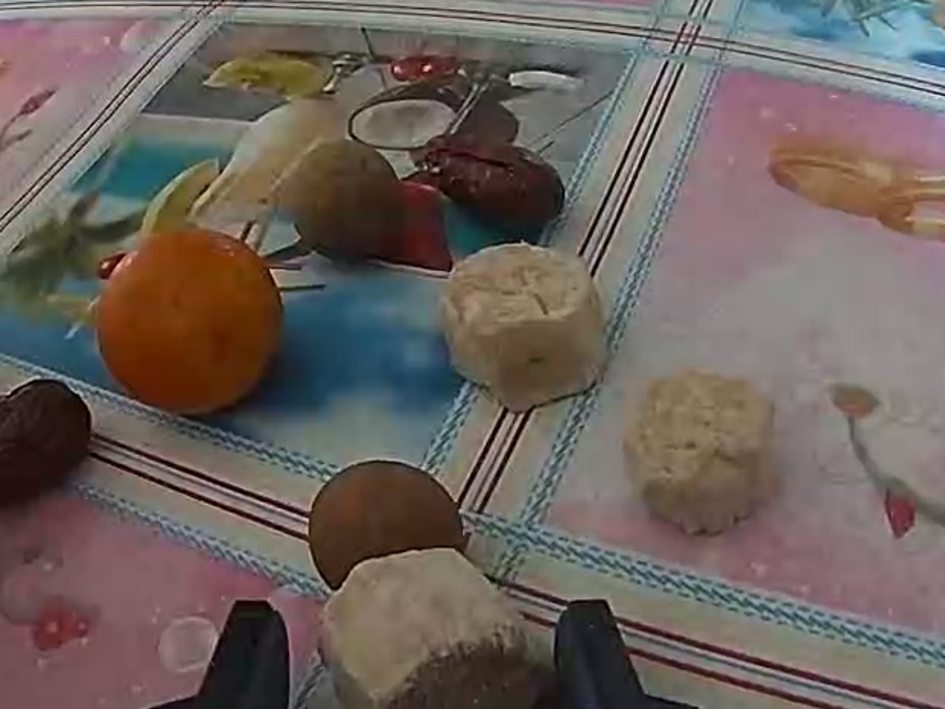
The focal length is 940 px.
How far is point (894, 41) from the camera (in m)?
0.199
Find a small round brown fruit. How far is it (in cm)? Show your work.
Position in the image: (375, 505)
Edge pixels: (308, 537), (449, 495)
Size in the image = √((449 − 308)² + (537 − 495)²) = 147 px
Physical size ≈ 2.0 cm
Depth = focal length × physical size ÷ size in the image = 940 × 2.0 ÷ 147 = 12.8 cm
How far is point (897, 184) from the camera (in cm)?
16.8
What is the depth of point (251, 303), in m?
0.150
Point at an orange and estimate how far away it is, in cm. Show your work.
Position in the image: (189, 320)
Edge pixels: (148, 402), (230, 237)
Size in the image = √((230 − 148)² + (402 − 237)²) = 184 px
Physical size ≈ 3.1 cm
Depth = focal length × physical size ÷ size in the image = 940 × 3.1 ÷ 184 = 15.8 cm
